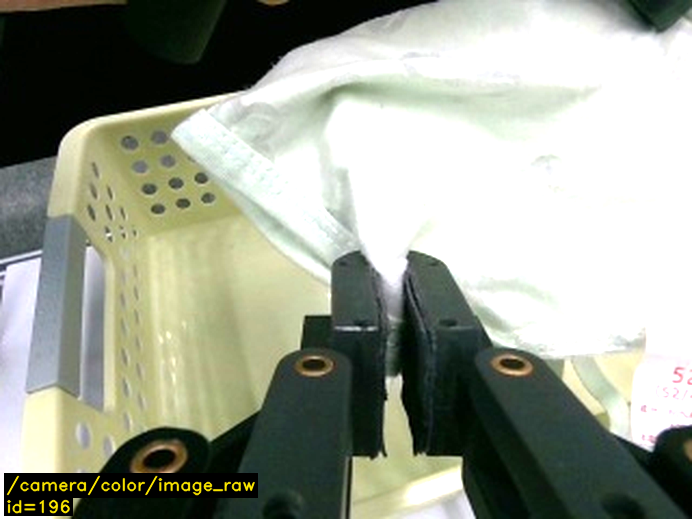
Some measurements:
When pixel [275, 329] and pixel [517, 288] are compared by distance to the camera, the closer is pixel [517, 288].
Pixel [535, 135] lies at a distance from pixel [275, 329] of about 17 cm.
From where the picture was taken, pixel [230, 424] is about 22 cm away.
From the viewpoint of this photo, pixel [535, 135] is 13 cm away.
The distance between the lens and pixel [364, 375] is 8 cm.
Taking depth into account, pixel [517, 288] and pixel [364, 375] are 5 cm apart.
